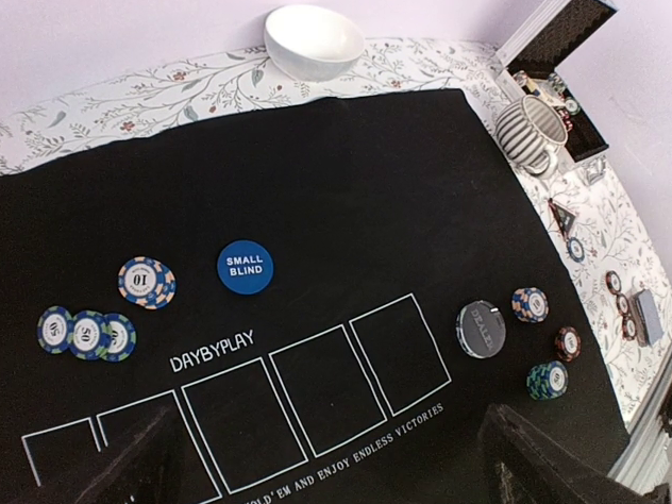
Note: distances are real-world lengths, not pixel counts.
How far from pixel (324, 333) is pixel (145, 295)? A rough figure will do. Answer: 0.15 m.
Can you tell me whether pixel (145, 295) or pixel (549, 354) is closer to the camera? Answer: Pixel (145, 295).
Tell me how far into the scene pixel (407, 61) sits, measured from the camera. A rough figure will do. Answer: 0.49 m.
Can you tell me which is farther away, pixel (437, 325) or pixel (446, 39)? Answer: Pixel (446, 39).
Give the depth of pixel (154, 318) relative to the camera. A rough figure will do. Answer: 0.27 m.
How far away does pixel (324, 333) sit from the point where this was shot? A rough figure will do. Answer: 0.31 m.
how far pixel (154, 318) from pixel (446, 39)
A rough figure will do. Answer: 0.63 m.
